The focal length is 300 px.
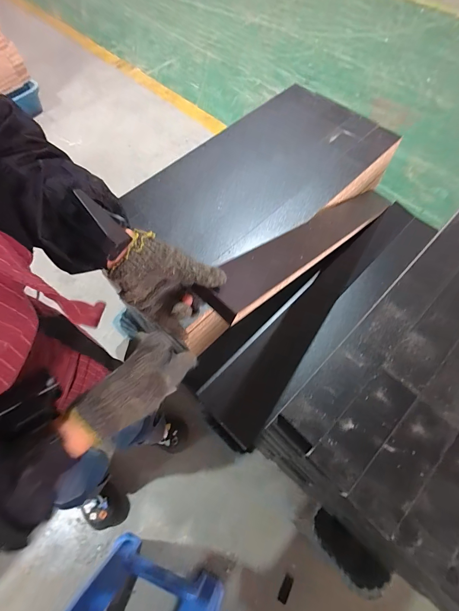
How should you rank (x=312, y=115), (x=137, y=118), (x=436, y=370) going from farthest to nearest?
1. (x=137, y=118)
2. (x=312, y=115)
3. (x=436, y=370)

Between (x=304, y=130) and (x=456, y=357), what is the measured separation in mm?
661

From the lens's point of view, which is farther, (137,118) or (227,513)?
(137,118)

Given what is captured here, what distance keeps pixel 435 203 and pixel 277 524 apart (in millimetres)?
1646

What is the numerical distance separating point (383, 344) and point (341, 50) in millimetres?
2314

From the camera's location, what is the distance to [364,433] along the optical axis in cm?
48.5

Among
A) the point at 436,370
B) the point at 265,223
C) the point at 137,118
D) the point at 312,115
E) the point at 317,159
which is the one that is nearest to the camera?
the point at 436,370

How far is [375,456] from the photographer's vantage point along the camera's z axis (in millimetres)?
469

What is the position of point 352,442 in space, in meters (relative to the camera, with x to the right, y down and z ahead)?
(0.195, 0.218, 0.479)

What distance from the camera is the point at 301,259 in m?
0.505

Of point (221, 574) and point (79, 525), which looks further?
point (79, 525)

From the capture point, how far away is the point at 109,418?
29.6cm

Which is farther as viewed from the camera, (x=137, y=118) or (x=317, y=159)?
(x=137, y=118)

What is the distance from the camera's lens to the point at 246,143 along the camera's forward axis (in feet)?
2.553

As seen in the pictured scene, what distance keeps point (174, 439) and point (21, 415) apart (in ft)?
2.632

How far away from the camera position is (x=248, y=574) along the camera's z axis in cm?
87.4

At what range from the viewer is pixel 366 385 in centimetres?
52.5

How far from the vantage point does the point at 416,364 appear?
1.758ft

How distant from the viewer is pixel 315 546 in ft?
2.687

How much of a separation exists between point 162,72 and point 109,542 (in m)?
2.513

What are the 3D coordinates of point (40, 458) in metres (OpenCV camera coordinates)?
(-0.168, 0.137, 0.270)

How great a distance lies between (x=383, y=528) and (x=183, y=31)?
281.6 centimetres

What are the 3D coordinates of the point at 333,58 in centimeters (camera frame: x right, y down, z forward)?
(68.4, -163.6, 200.2)
